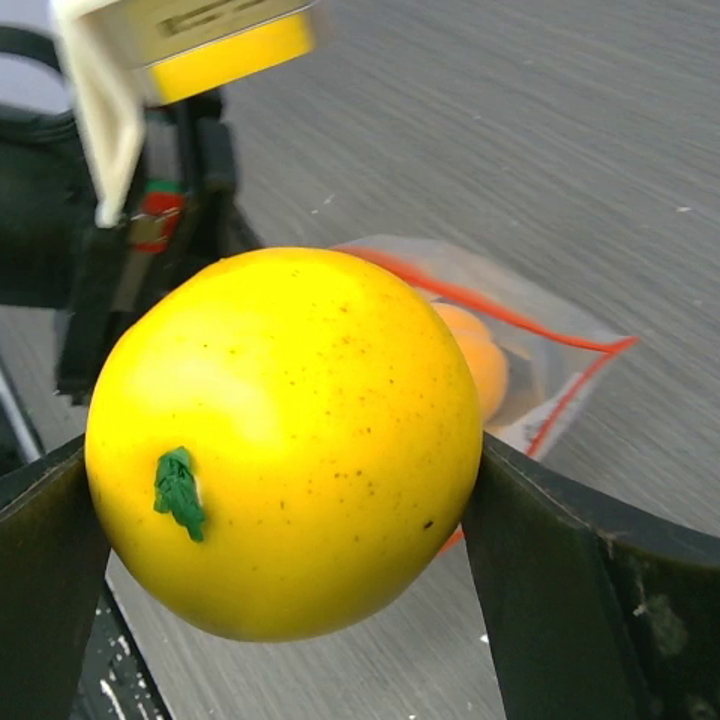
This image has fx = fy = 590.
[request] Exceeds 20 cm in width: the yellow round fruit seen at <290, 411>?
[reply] Nope.
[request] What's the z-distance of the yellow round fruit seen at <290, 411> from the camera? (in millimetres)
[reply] About 94 mm.
